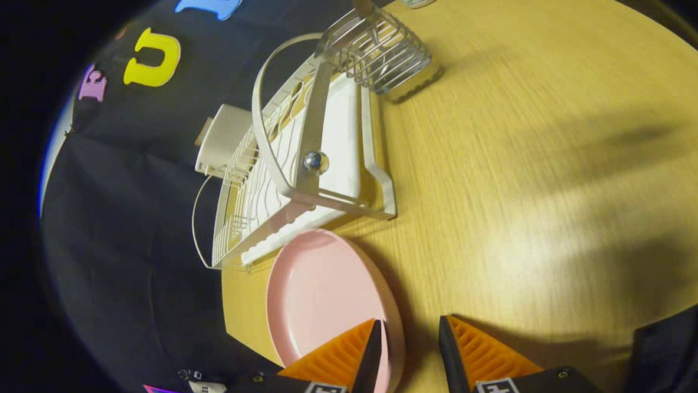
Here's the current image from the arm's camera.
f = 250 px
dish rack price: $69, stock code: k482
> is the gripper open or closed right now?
it's open
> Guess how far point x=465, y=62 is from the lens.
182 mm
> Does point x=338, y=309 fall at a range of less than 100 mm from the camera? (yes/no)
no
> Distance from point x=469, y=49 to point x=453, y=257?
218 mm
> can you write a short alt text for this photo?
a gripper with orange pads reaches toward a pink dish beside a white dish rack on a wooden table.
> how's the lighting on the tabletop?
bright, with some glare and soft shadows
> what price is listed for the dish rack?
$69
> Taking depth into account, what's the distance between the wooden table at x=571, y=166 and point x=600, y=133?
33 mm
